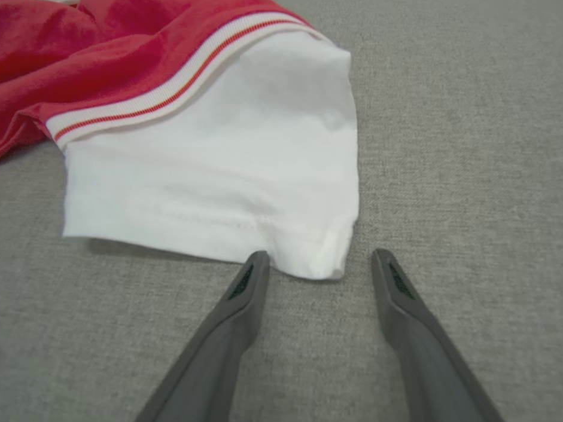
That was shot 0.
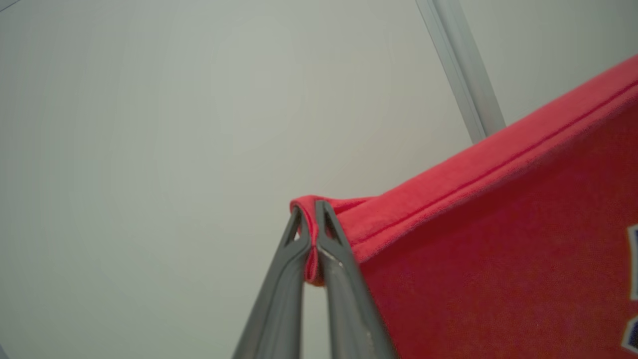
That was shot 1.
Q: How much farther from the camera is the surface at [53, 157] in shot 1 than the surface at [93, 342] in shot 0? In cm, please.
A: 26cm.
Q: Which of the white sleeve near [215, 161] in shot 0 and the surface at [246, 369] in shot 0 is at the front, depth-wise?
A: The surface at [246, 369] in shot 0.
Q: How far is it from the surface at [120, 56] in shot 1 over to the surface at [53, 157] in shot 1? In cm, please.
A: 19cm.
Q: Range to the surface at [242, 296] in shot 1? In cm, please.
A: 37cm.
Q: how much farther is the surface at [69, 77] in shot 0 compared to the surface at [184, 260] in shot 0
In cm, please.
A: 4cm.
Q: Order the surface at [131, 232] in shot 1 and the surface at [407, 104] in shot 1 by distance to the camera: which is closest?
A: The surface at [131, 232] in shot 1.
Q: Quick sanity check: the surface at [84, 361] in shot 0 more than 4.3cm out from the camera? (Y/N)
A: Y.
